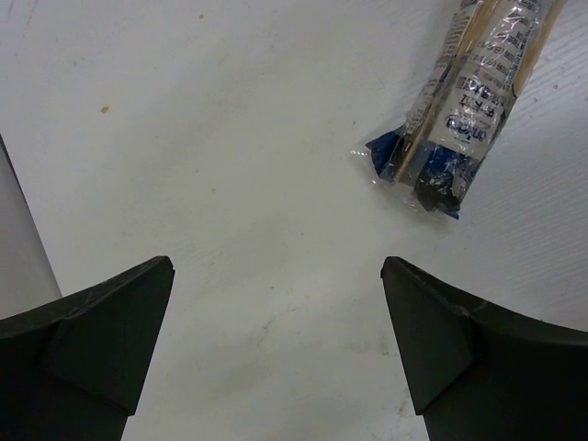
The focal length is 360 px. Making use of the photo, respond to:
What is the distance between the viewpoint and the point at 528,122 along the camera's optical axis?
0.23 m

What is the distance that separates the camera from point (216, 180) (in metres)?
0.30

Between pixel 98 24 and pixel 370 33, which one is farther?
pixel 98 24

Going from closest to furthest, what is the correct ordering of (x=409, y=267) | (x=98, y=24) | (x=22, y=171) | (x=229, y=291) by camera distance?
(x=409, y=267)
(x=229, y=291)
(x=98, y=24)
(x=22, y=171)

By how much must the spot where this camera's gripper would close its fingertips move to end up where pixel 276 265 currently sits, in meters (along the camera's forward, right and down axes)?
(0.142, -0.010, 0.016)

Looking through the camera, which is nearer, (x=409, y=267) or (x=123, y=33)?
(x=409, y=267)

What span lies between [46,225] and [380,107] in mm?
349

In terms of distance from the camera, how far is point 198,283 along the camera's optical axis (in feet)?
1.03

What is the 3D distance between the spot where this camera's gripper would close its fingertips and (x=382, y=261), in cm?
13.6

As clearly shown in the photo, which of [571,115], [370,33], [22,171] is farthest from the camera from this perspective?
[22,171]

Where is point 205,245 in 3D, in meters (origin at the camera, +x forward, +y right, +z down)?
(0.310, -0.078, 0.017)

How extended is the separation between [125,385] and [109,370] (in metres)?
0.01

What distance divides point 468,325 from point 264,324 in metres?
0.23

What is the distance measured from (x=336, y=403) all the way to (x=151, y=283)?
212 millimetres

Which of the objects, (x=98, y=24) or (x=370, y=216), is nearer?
(x=370, y=216)

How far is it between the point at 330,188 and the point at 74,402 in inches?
8.67

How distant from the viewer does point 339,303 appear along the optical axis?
277mm

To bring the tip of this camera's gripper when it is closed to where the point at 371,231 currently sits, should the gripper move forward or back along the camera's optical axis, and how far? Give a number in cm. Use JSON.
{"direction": "forward", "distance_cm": 11.8}

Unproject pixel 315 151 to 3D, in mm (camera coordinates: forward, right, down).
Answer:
(279, 15, -58)

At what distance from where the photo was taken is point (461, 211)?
0.818 feet

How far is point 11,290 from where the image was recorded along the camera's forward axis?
38.9cm

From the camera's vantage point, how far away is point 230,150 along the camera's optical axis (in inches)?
11.82

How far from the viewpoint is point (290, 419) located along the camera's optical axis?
292mm

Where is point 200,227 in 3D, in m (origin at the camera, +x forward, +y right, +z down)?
(0.311, -0.083, 0.002)

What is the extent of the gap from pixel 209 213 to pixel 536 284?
249mm

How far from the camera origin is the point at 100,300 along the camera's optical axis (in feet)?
0.31

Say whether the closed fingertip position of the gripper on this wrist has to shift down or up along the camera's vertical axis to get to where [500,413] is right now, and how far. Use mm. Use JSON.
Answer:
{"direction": "down", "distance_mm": 21}
